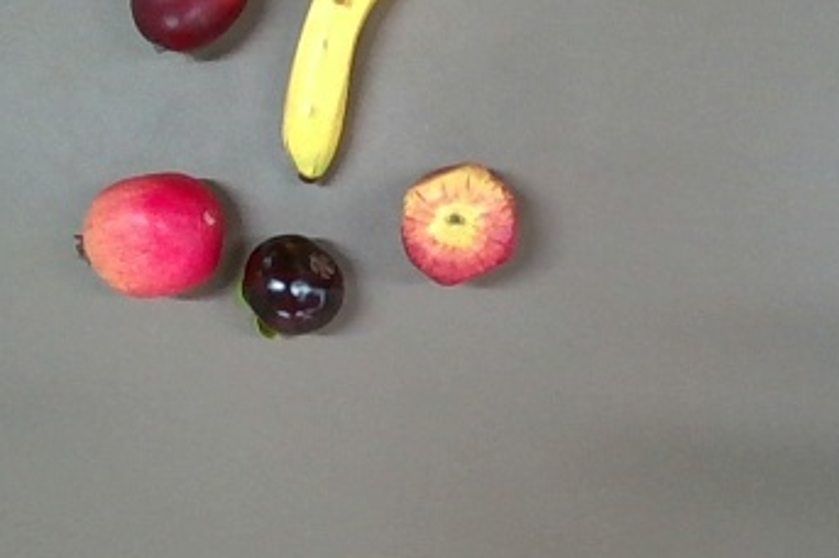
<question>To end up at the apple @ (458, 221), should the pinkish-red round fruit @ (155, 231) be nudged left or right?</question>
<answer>Right</answer>
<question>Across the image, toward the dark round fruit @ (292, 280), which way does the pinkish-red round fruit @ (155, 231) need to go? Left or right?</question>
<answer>Right</answer>
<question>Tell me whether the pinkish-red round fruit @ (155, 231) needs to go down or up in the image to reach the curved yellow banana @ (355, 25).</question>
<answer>Up</answer>
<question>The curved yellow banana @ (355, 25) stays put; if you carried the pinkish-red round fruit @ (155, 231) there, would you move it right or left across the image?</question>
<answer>Right</answer>
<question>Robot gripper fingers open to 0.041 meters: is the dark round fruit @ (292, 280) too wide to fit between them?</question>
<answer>Yep</answer>
